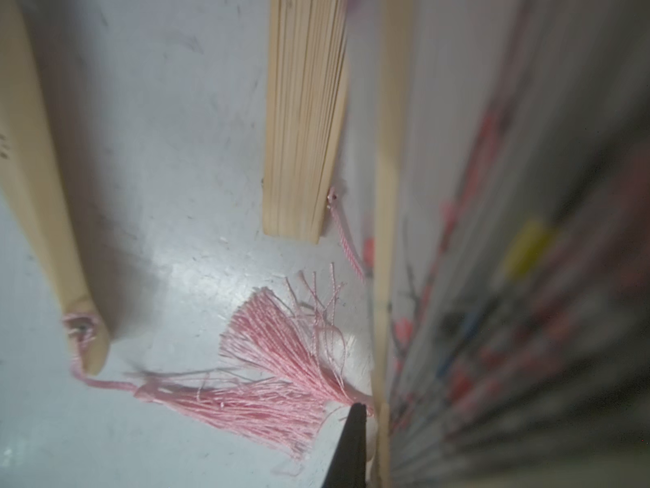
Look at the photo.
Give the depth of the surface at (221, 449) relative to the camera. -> Seen from the camera, the surface at (221, 449) lies at a depth of 14 cm.
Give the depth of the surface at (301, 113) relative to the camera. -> Seen from the camera, the surface at (301, 113) lies at a depth of 9 cm.
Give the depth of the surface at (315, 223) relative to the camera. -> Seen from the camera, the surface at (315, 223) lies at a depth of 11 cm.
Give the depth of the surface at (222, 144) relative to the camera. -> Seen from the camera, the surface at (222, 144) lies at a depth of 10 cm.
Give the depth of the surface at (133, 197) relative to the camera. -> Seen from the camera, the surface at (133, 197) lies at a depth of 10 cm.
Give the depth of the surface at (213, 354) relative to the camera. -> Seen from the camera, the surface at (213, 354) lies at a depth of 12 cm.
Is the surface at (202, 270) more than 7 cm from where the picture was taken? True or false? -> true
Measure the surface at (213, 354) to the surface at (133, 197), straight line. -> Straight-line distance, the surface at (213, 354) to the surface at (133, 197): 6 cm.
